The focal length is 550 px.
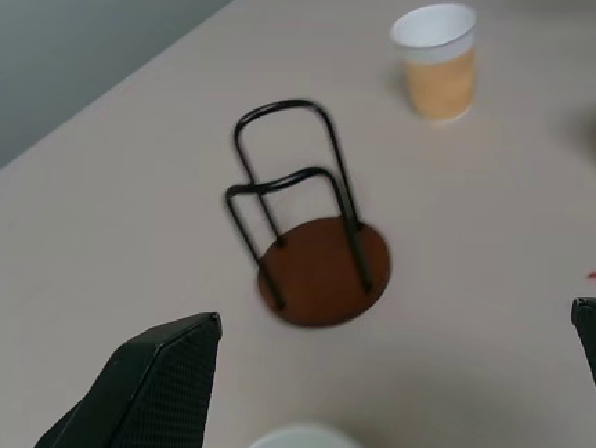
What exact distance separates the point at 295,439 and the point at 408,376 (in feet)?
0.360

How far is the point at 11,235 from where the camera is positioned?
1.786ft

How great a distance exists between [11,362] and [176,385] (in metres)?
0.406

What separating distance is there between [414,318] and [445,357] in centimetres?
3.6

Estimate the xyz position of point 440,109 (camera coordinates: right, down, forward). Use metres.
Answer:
(0.124, -0.099, 0.475)

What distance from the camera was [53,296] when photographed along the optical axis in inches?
18.23

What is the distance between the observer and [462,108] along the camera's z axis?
1.571 ft

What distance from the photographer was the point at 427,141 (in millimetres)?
469

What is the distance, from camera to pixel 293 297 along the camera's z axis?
1.240ft

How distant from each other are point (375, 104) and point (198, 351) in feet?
1.518

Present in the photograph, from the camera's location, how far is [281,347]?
36.0cm

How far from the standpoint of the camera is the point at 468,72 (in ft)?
1.490

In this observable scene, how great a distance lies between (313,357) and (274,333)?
0.117 ft

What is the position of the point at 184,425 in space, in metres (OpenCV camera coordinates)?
(-0.017, 0.031, 0.083)

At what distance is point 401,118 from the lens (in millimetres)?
501

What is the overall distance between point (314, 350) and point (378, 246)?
0.294ft

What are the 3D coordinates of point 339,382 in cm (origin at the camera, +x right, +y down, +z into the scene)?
(2.6, 9.8, 33.0)

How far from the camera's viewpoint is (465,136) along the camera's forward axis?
46.2cm
